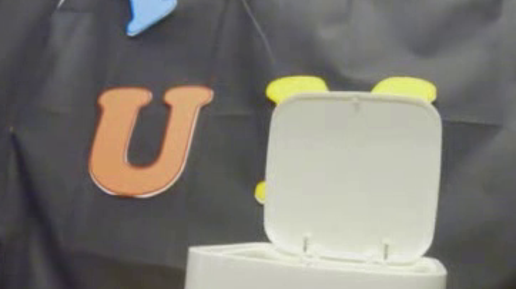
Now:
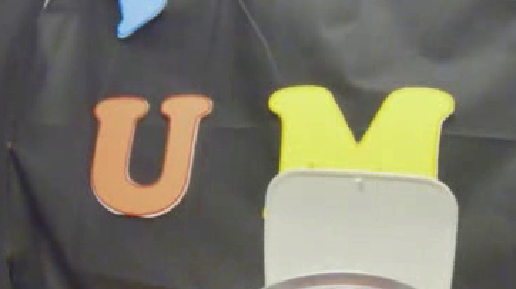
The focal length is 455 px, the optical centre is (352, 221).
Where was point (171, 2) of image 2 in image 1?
[181, 4]
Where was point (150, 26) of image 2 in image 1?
[158, 25]
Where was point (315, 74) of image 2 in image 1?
[310, 67]
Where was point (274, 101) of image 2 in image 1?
[271, 89]
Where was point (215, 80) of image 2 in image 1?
[217, 73]
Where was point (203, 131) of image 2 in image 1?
[202, 118]
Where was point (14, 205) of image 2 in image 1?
[10, 187]
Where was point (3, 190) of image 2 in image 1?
[1, 171]
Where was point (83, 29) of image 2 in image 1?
[94, 26]
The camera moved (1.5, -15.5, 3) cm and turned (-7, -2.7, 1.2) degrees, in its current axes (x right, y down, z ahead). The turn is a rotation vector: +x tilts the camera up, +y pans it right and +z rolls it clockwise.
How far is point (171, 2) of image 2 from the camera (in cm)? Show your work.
In image 1: (181, 4)
Lens distortion: too large to triangulate
Depth ≈ 89.8 cm
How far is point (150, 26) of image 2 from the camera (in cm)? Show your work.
In image 1: (158, 25)
Lens distortion: too large to triangulate
Depth ≈ 91.3 cm
